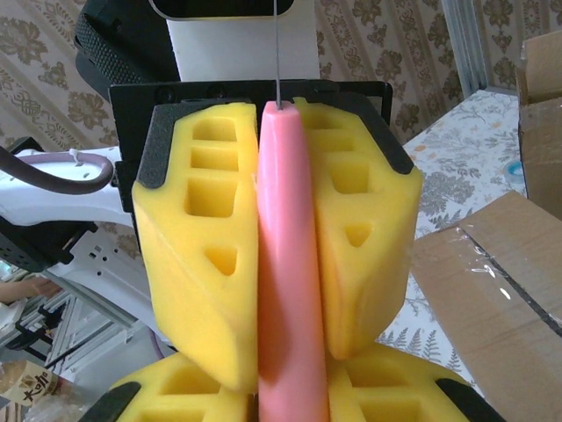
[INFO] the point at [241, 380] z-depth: 0.053 metres.
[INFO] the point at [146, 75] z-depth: 0.170 metres.
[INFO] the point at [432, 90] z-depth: 0.826 metres.
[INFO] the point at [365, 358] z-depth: 0.072 metres.
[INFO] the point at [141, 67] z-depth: 0.169 metres.
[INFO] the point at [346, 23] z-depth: 0.691 metres.
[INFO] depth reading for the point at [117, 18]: 0.161 metres.
